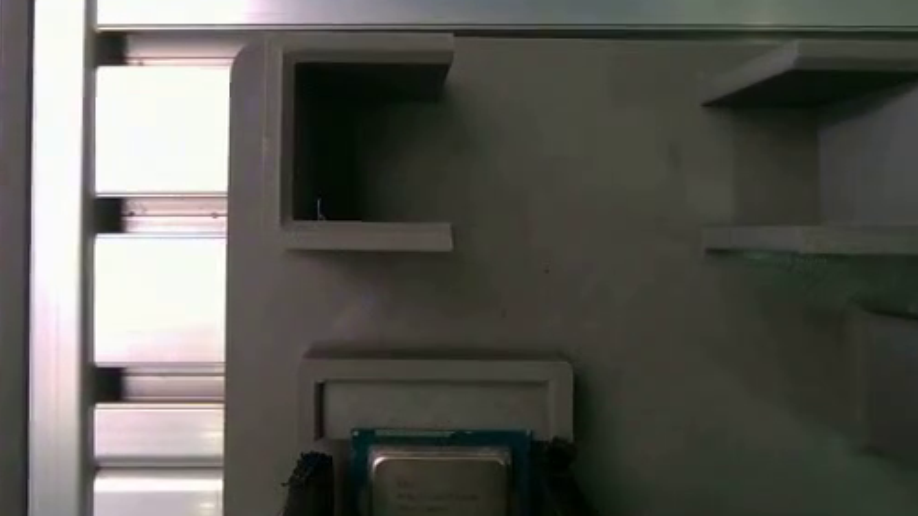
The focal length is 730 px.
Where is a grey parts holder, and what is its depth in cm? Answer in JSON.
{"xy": [854, 131], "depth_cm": 15.3}
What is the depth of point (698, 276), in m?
0.165
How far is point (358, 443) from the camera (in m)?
0.153
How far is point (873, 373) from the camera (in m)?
0.160
